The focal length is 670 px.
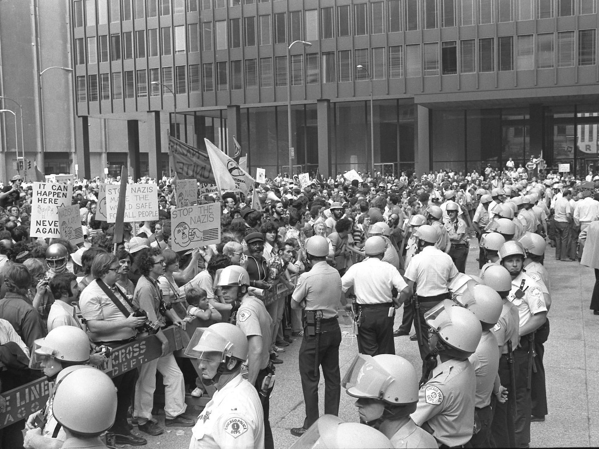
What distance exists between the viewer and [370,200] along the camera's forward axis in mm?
18662

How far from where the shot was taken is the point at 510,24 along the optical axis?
4691 centimetres

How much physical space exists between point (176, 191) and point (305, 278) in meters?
5.85

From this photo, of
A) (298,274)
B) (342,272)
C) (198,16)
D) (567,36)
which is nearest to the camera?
(298,274)

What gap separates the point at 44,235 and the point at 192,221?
2.98 meters

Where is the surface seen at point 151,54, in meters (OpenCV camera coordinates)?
(-12.67, -14.54, 57.46)

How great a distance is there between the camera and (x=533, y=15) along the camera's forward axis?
46.5 m

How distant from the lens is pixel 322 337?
6843mm

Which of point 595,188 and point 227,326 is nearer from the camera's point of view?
point 227,326

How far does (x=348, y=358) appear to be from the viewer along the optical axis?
31.4 feet

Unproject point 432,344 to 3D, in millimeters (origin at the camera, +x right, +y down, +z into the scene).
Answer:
(861, 780, 4365)

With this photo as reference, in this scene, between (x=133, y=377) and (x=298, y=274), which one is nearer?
(x=133, y=377)

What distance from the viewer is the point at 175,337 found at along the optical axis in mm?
7548

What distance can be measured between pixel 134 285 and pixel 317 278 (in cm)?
240

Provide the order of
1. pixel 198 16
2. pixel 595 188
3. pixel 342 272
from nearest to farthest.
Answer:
pixel 342 272
pixel 595 188
pixel 198 16

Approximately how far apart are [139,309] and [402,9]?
47.6 metres

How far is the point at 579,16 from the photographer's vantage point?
45.3 m

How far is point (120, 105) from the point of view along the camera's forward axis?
58.9m

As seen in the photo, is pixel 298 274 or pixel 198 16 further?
pixel 198 16

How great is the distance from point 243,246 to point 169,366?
251 centimetres

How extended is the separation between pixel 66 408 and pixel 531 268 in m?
5.39

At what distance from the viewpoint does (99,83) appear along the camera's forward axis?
195ft

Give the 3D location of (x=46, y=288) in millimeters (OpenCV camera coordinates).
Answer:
(-2579, 655, 6837)
